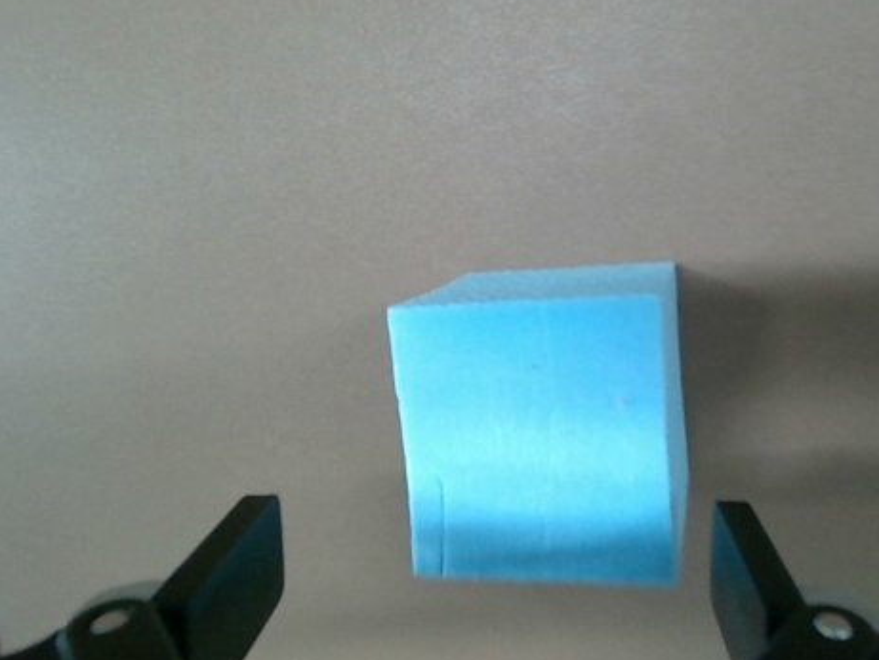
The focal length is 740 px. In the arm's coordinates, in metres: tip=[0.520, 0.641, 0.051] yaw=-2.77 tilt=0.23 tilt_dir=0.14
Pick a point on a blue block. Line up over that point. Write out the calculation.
Blue block: pixel (540, 422)
Where the gripper would land: (503, 515)
Error right in the image ≈ 0.012 m
Error up in the image ≈ 0.025 m
Image right, in the arm's axes = (cos(yaw), sin(yaw)) = (cos(-2.77), sin(-2.77)) = (-0.932, -0.363)
Image up, in the arm's axes = (-sin(yaw), cos(yaw)) = (0.363, -0.932)
Move = error right × image right + error up × image up = 0.012 × (-0.932, -0.363) + 0.025 × (0.363, -0.932) = (-0.002, -0.028) m
Goal = tip + move = (0.520, 0.641) + (-0.002, -0.028) = (0.518, 0.613) m
Length of the move = √((-0.002)² + (-0.028)²) = 0.028 m
Lined up before the move (within 0.02 m)? 0.028 ≥ 0.02, so no
